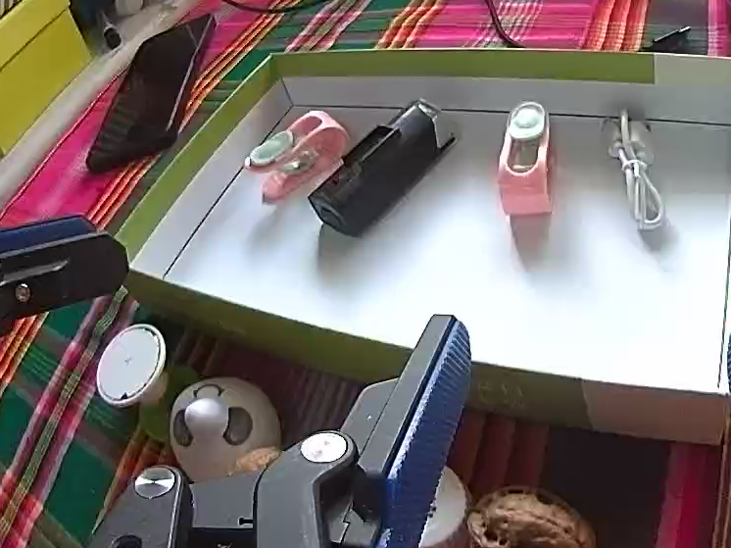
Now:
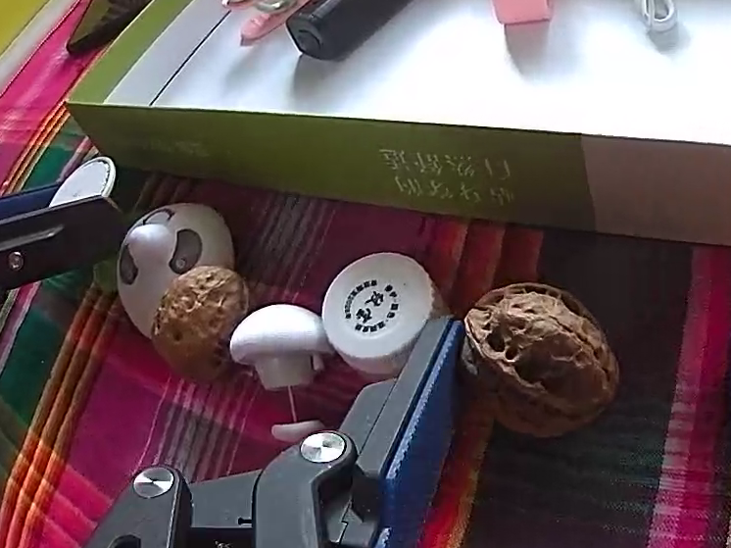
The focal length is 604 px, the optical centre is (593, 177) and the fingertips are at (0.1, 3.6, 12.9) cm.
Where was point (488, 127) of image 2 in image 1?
[504, 366]
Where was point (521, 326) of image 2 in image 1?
[506, 521]
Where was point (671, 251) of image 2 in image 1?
[652, 449]
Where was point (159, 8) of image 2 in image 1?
[182, 162]
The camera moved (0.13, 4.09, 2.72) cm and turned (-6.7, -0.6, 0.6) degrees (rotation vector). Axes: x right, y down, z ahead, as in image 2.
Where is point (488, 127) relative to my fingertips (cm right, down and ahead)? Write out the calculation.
In image 1: (504, 366)
Lens distortion: small
Without the rotation = (504, 366) rotated by (6.7, 0.6, -0.6) degrees = (514, 291)
Parallax in y = 291 - 127 = 164 px
Pixels from centre = 291 - 177 = 114 px
Depth = (focal length · move down - pixels from centre · move ahead) / parallax = (604 · 4.09 - 114 · 2.72) / 164 = (2470.36 - 310.08) / 164 = 2160.28 / 164 = 13.2 cm
Right of the camera = (x - centre x) · depth / focal length = (488 - 593) · 13.2 / 604 = -2.3 cm
Down from the camera = (y - centre y) · depth / focal length = (127 - 177) · 13.2 / 604 = -1.1 cm
Offset = (right, down, depth) - fingertips = (-2.3, -1.1, 13.2) - (0.1, 3.6, 12.9) = (-2.4, -4.7, 0.3) cm
Between the fingers? no
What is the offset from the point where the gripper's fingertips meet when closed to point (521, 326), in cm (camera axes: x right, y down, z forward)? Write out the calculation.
In image 1: (506, 521)
Lens distortion: too large to triangulate
Estimated depth ≈ 11.0 cm
Right of the camera = (x - centre x) · depth / focal length = (521 - 593) · 11.0 / 604 = -1.3 cm
Down from the camera = (y - centre y) · depth / focal length = (326 - 177) · 11.0 / 604 = 2.7 cm
Offset = (right, down, depth) - fingertips = (-1.3, 2.7, 11.0) - (0.1, 3.6, 12.9) = (-1.4, -0.9, -1.9) cm
Between the fingers? maybe
